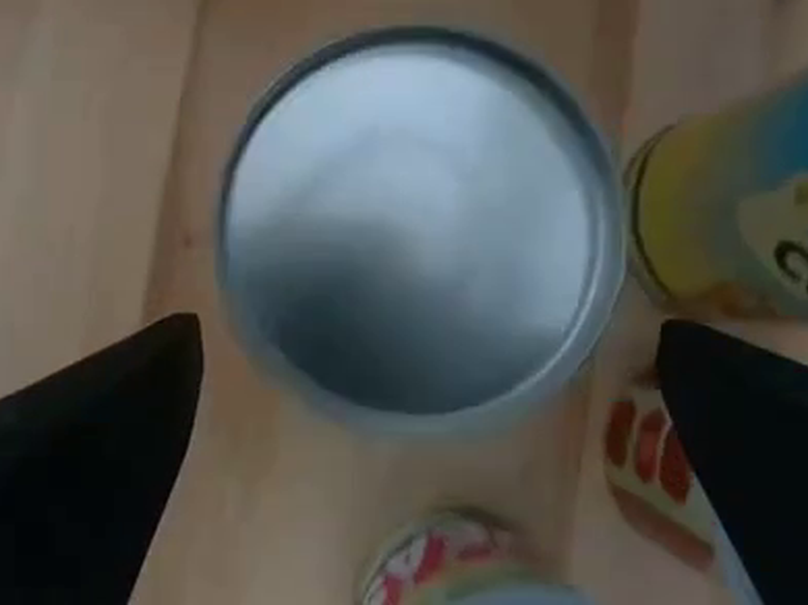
estimated depth of the blue-grey-topped can @ column 423, row 210: 12.1 centimeters
estimated width of the blue-grey-topped can @ column 423, row 210: 7.4 centimeters
